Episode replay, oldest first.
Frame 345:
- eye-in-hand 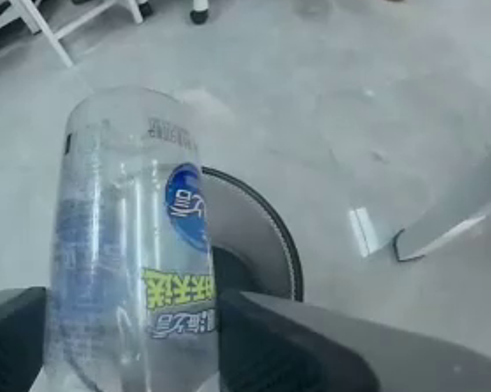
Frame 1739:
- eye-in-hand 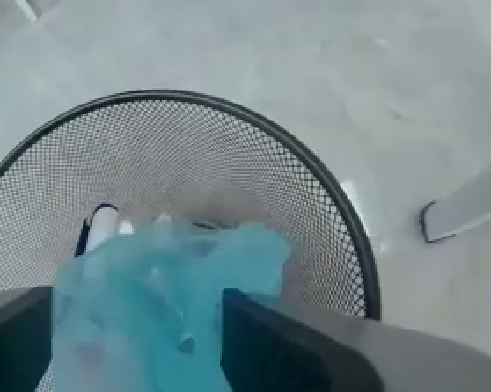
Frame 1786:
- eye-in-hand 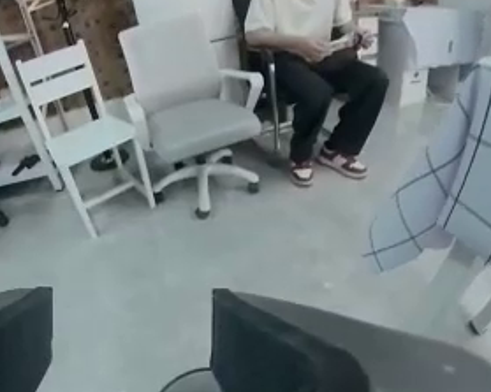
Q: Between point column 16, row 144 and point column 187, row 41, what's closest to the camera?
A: point column 187, row 41
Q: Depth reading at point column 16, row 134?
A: 62.4 inches
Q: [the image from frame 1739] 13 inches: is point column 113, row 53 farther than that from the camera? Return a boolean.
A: true
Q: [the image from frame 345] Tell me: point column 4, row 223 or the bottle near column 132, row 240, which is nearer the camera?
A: the bottle near column 132, row 240
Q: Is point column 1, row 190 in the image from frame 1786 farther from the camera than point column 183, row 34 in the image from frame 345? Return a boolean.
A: true
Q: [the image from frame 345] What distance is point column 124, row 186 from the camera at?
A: 3.3 inches
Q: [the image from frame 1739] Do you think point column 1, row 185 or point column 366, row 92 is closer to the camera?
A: point column 1, row 185
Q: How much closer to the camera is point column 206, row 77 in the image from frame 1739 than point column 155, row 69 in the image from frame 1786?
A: 26.7 inches
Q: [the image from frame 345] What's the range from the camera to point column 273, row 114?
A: 25.1 inches
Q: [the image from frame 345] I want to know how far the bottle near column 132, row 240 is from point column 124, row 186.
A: 0.8 inches
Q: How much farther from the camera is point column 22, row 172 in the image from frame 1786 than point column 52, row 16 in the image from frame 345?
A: 9.0 inches
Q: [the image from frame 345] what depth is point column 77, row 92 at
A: 28.2 inches
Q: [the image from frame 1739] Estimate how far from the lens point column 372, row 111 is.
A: 18.7 inches
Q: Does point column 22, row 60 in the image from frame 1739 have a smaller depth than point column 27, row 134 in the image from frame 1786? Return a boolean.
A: true
